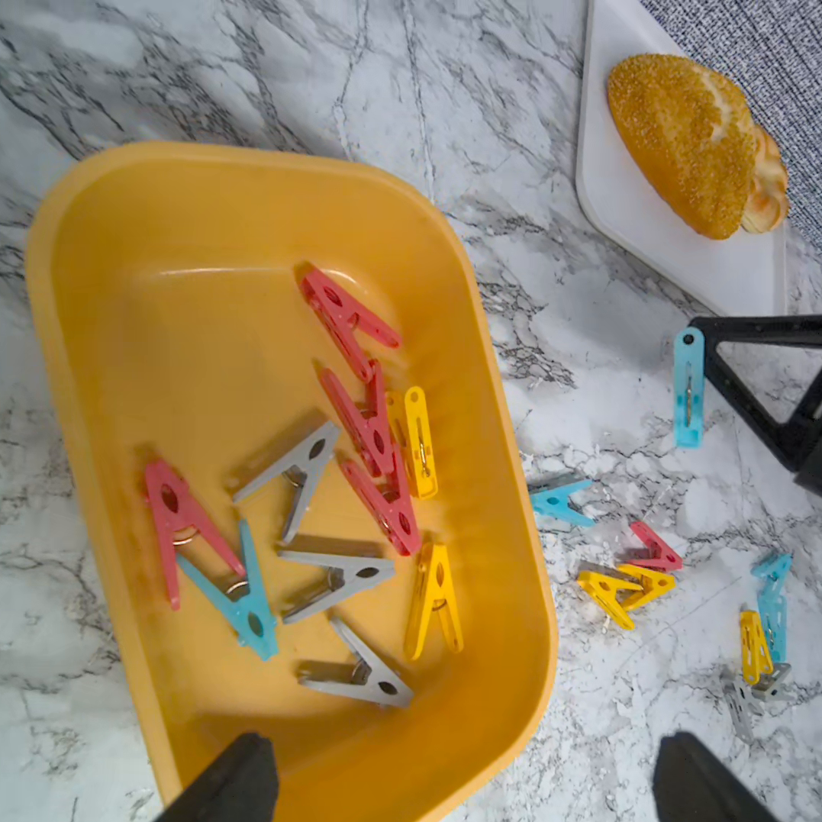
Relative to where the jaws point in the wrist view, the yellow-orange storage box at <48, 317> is 5.8 cm up.
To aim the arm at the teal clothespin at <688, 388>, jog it 11.7 cm right and 0.5 cm up.
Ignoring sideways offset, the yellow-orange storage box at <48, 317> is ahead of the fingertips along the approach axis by 8.5 cm.
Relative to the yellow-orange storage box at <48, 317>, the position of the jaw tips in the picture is lower.
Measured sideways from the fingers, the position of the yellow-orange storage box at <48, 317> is 11.5 cm left.
